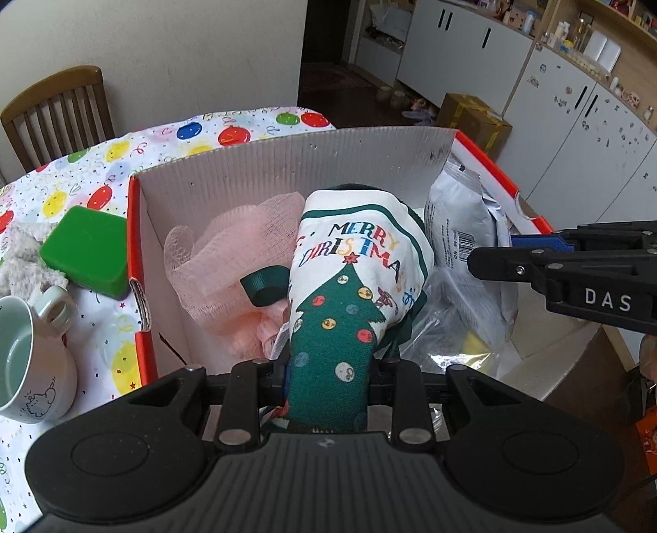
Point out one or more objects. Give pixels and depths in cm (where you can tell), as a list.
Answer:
- balloon-print worktop [103, 164]: 31.1 cm
- green block-shaped sponge [86, 250]: 20.4 cm
- pink mesh bath puff [230, 254]
- glazed ceramic mug [29, 361]
- fuzzy grey plush toy [21, 263]

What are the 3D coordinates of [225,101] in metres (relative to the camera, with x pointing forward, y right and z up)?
(0.968, -0.370, 0.635)

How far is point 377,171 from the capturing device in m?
0.252

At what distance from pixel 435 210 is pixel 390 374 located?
4.32 inches

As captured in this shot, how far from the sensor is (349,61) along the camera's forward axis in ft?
7.712

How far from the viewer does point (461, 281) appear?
167 mm

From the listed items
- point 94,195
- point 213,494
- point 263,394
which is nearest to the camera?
point 213,494

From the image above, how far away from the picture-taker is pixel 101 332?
20.0 centimetres

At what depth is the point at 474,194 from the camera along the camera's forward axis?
149 mm

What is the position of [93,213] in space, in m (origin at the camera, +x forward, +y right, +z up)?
(0.225, -0.219, 0.056)

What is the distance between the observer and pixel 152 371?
0.104m

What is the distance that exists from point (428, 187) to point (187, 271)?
0.249m

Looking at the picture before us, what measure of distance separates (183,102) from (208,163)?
38.73 inches

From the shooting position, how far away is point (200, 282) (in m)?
0.141

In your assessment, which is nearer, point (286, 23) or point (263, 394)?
point (263, 394)

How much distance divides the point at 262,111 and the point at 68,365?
403 mm

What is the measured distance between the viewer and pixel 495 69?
125.9 cm

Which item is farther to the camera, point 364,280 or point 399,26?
point 399,26
